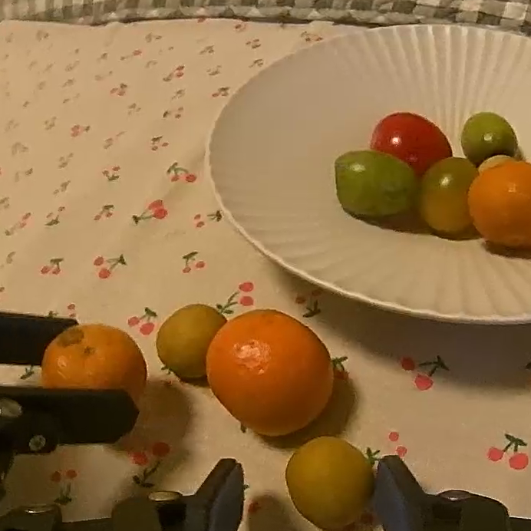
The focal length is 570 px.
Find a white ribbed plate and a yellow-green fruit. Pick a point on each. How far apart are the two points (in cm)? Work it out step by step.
White ribbed plate: at (283, 187), depth ≈ 23.5 cm
Yellow-green fruit: at (191, 341), depth ≈ 19.9 cm
Gap in the image plane ≈ 7.1 cm
Depth gap = 23.5 - 19.9 = 3.6 cm
Distance = √(gap in the image plane² + depth gap²) = √(7.1² + 3.6²) = 8.0 cm
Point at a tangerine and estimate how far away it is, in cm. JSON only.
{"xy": [93, 360], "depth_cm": 17.2}
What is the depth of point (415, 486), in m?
0.110
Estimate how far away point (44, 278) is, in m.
0.255
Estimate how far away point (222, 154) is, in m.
0.232
